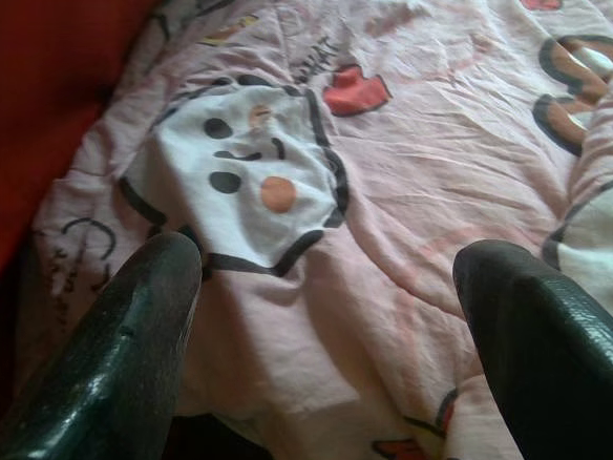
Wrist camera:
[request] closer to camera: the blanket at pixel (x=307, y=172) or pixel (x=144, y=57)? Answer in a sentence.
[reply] Depth-wise, of the blanket at pixel (x=307, y=172) and pixel (x=144, y=57), the nearer is the blanket at pixel (x=307, y=172).
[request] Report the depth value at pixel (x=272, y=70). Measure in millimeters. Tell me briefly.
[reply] The range from the camera to pixel (x=272, y=70) is 386 mm.
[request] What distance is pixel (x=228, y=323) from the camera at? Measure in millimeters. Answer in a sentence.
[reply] From where the picture was taken, pixel (x=228, y=323) is about 262 mm away.
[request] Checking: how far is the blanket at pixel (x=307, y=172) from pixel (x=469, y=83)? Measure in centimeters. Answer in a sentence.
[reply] The estimated distance from pixel (x=469, y=83) to the blanket at pixel (x=307, y=172) is 18.4 cm.
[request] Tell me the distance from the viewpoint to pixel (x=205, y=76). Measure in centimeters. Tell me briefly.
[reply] Pixel (x=205, y=76) appears at a camera distance of 38.4 cm.
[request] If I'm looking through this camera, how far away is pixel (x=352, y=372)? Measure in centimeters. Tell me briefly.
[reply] Along the camera's viewing axis, pixel (x=352, y=372) is 25.0 cm out.
